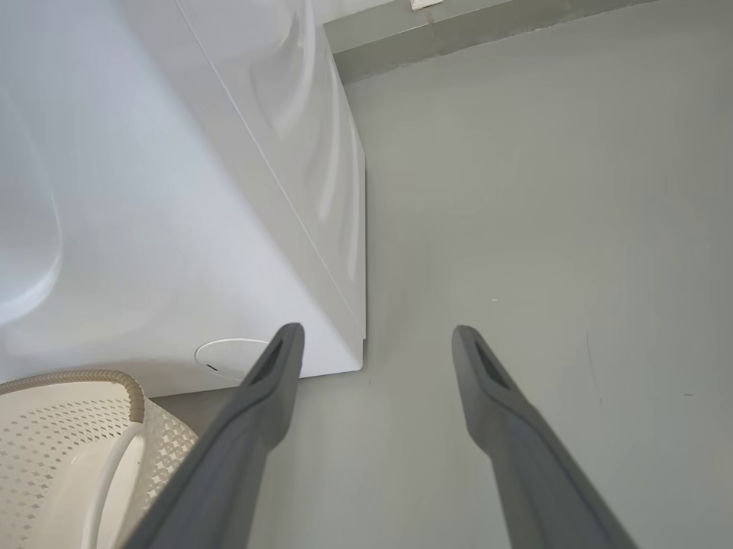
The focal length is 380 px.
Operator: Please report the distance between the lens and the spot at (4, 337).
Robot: That's 13.5 inches.
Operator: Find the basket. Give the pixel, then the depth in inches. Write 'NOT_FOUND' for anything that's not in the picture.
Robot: (30, 457), 17.7 inches
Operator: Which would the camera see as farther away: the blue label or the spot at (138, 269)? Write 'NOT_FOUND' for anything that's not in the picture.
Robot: NOT_FOUND
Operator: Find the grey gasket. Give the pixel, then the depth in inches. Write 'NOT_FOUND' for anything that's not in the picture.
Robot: NOT_FOUND
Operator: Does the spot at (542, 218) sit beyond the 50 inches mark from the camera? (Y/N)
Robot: N
